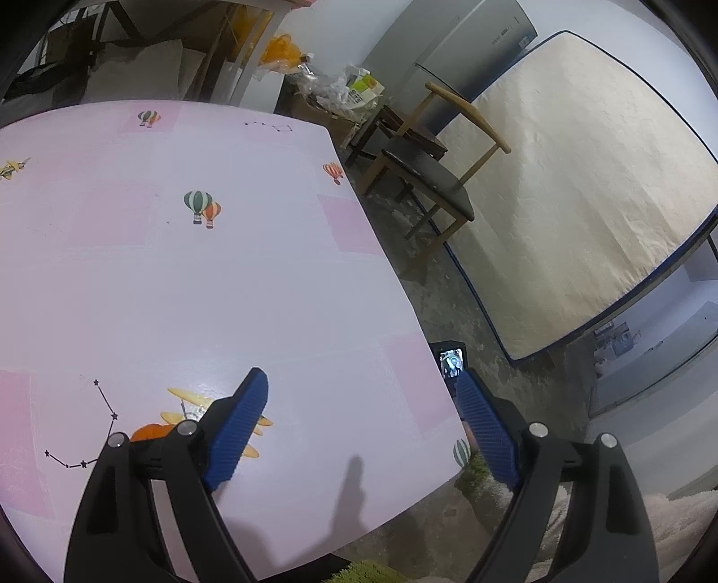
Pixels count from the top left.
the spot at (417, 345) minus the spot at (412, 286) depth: -86.7 cm.
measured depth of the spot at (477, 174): 133.7 cm.
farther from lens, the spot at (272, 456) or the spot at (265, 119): The spot at (265, 119).
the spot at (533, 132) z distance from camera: 103.8 cm.
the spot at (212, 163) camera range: 26.5 cm.
